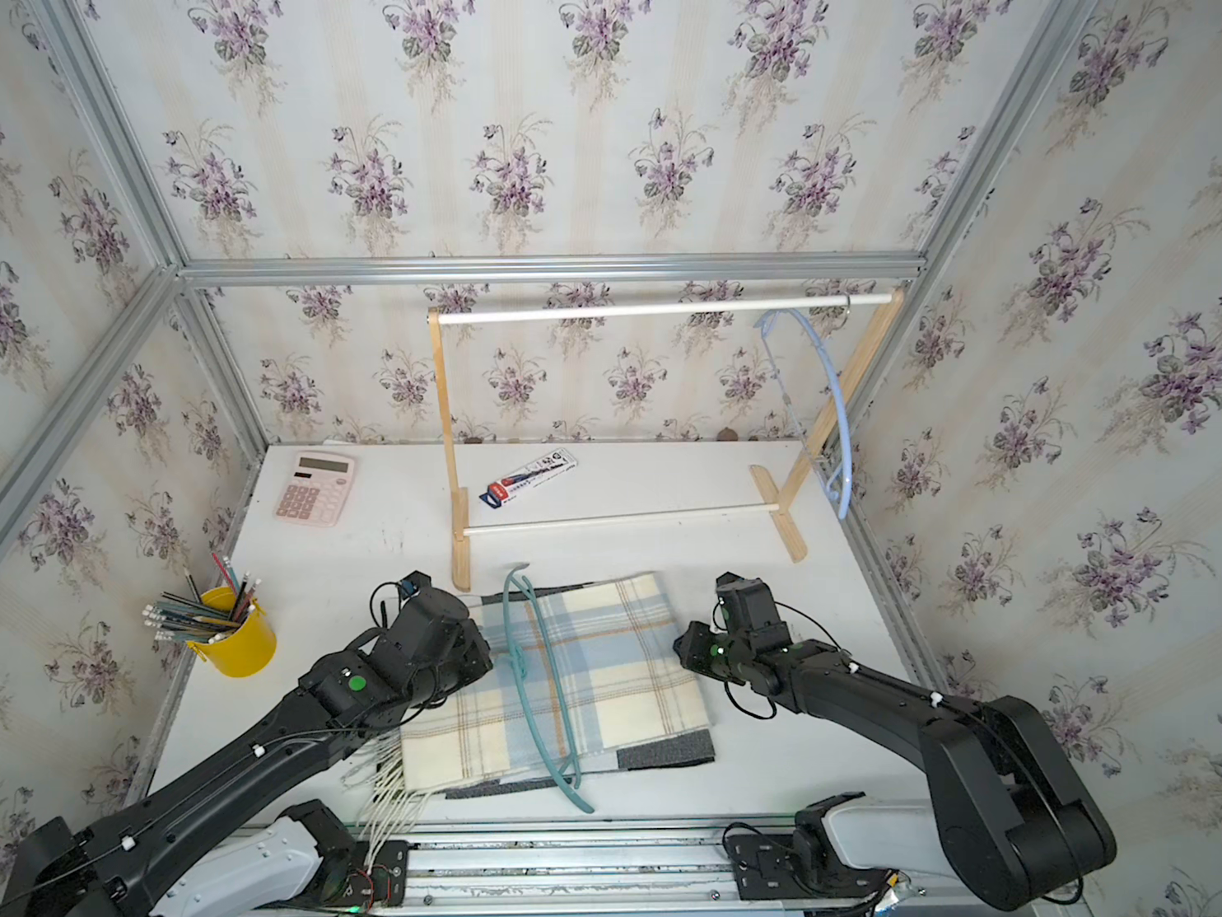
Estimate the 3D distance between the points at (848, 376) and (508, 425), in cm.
62.8
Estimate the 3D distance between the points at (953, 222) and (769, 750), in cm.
82.2
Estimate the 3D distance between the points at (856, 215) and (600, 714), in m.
0.853
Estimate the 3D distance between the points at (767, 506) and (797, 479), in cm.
10.4
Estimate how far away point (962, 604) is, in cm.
93.5
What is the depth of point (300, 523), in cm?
109.8
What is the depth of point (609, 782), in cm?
82.8
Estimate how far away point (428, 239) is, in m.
0.958
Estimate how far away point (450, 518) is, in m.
1.066
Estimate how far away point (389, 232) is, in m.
0.954
